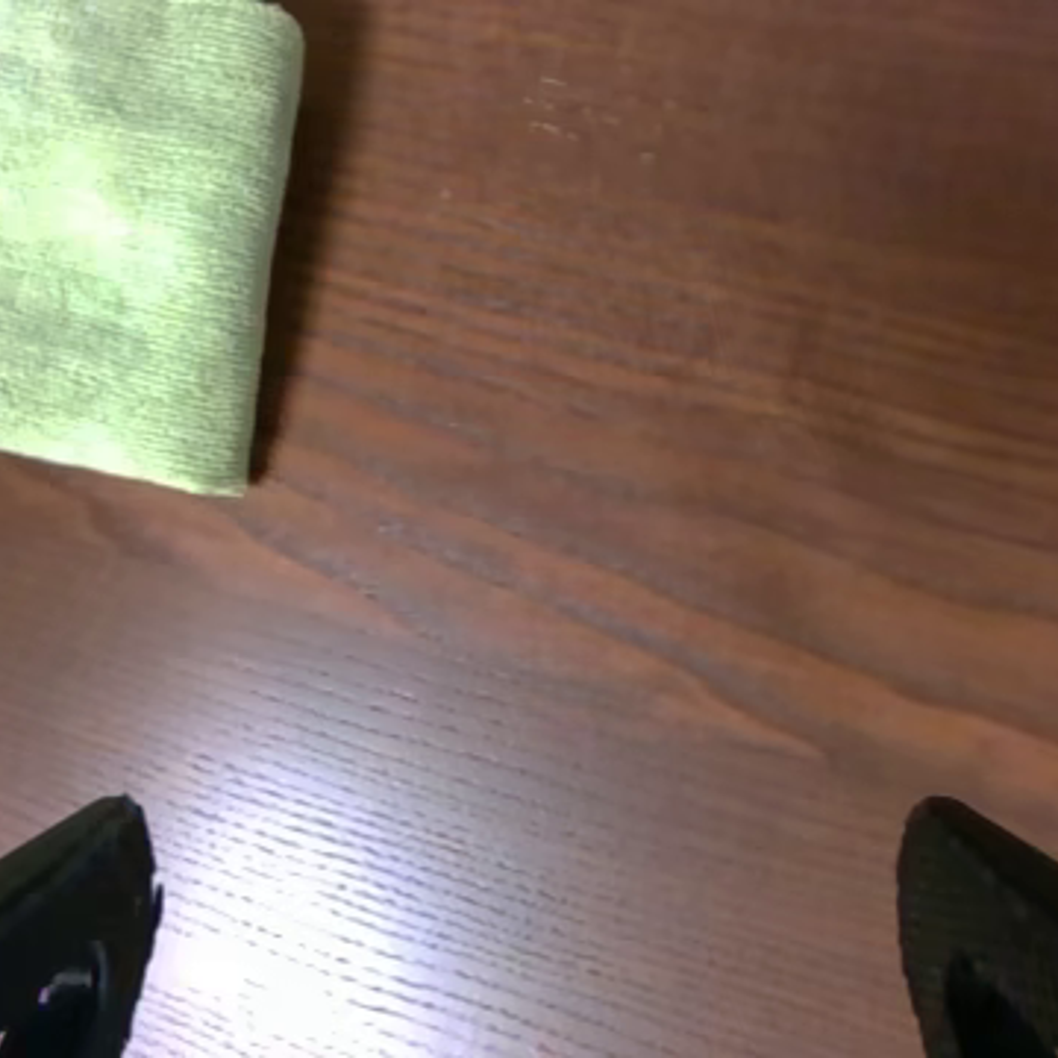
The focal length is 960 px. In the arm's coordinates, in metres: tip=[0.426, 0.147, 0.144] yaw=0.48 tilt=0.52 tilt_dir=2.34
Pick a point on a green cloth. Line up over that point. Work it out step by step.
Green cloth: pixel (33, 201)
Going straight down, the gripper lands at: (610, 701)
Offset right in the picture ≈ -0.142 m
Offset up in the picture ≈ 0.125 m
Picture right, in the arm's axes = (cos(yaw), sin(yaw)) = (cos(0.48), sin(0.48)) = (0.887, 0.462)
Picture up, in the arm's axes = (-sin(yaw), cos(yaw)) = (-0.462, 0.887)
Move = offset right · picture right + offset up · picture up = -0.142 · (0.887, 0.462) + 0.125 · (-0.462, 0.887) = (-0.184, 0.045) m
Target = tip + move = (0.426, 0.147) + (-0.184, 0.045) = (0.242, 0.192) m
Length of the move = √((-0.184)² + 0.045²) = 0.189 m
Already lined up (within 0.02 m)? 0.189 ≥ 0.02, so no
